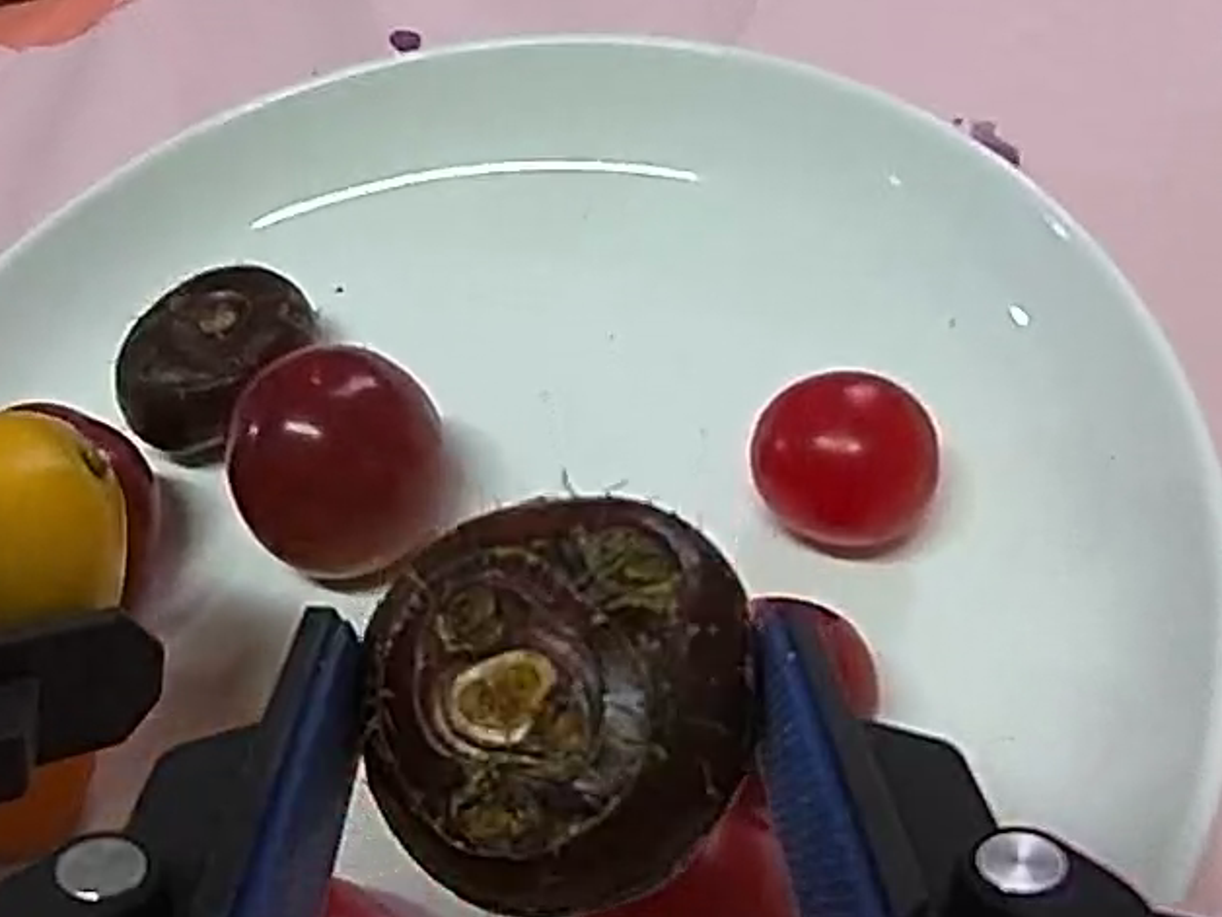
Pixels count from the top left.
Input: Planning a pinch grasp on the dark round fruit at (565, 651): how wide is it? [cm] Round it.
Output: That'd be about 4 cm.
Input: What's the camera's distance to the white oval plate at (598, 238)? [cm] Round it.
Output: It's 25 cm away.
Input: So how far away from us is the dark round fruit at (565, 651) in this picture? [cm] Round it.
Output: 11 cm or so.
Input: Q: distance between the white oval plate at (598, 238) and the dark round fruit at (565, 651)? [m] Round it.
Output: Close to 0.15 m.
